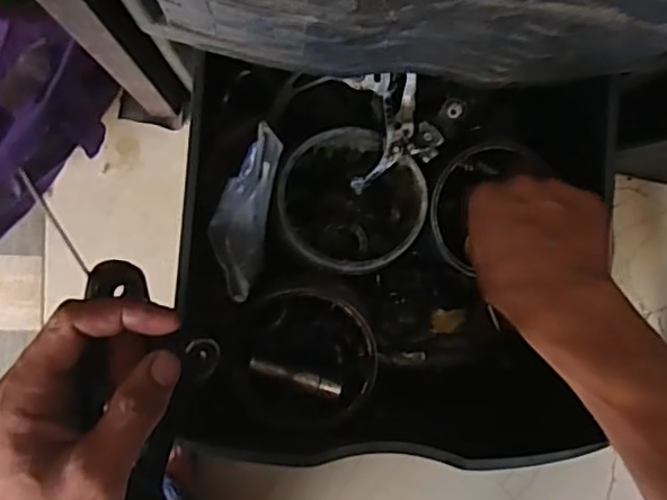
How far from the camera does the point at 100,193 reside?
59.8 cm

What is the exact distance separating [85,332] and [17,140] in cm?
20.8

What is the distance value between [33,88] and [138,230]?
0.564ft

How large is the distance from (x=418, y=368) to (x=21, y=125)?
0.375 metres

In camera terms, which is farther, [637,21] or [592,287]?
[592,287]

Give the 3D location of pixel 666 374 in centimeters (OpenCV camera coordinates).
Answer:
(17.1, 6.4, 33.7)

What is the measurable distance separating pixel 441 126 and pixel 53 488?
1.027 ft

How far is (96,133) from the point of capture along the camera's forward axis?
1.750 feet

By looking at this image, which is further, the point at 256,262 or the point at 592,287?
the point at 256,262

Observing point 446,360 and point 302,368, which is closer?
point 302,368

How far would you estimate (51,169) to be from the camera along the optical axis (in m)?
0.499

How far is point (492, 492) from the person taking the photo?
2.050ft

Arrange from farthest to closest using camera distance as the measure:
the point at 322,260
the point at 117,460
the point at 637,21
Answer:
the point at 322,260 > the point at 117,460 > the point at 637,21

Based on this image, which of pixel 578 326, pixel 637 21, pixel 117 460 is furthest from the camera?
pixel 578 326

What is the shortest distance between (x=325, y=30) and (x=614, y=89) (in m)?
0.203

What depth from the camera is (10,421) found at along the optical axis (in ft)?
0.963

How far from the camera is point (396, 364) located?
59.9cm

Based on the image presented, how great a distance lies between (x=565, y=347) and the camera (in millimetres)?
364

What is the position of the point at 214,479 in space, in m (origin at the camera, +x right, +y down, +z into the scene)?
(-0.105, 0.203, 0.595)

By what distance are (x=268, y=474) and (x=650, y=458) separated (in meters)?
0.365

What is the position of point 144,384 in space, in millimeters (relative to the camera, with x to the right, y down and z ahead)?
(-86, 62, 310)

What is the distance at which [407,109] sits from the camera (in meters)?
0.463

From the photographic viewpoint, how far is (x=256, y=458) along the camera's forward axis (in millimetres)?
420
